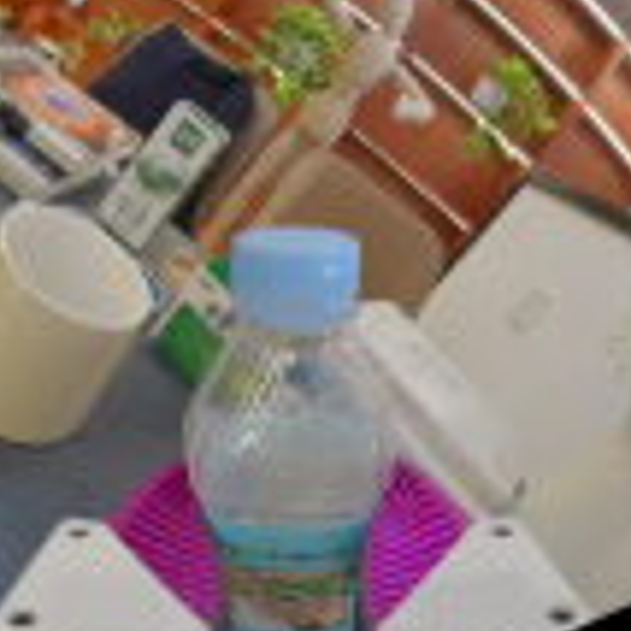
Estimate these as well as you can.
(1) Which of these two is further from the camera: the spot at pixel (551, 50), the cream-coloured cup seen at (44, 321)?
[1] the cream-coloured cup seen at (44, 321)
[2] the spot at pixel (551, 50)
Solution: 2
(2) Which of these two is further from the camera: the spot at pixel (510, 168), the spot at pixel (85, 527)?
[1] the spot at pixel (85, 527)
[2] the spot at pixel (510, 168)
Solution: 2
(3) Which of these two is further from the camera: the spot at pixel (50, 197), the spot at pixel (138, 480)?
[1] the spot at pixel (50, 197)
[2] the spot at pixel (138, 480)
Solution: 1
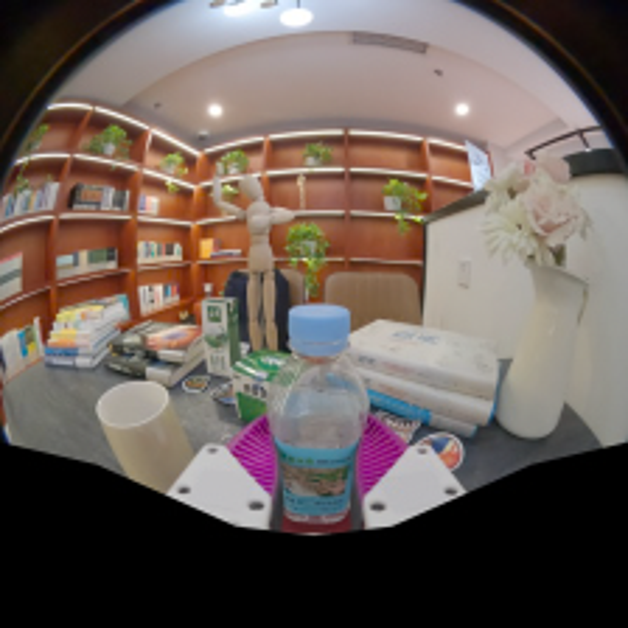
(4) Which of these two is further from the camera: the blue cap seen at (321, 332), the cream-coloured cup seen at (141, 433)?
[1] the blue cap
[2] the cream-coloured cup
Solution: 2
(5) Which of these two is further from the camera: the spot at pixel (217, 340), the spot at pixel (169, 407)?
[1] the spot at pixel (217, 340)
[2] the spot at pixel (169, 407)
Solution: 1
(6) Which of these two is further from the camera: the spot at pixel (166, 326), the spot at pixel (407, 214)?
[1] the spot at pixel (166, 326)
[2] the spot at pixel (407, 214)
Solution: 2
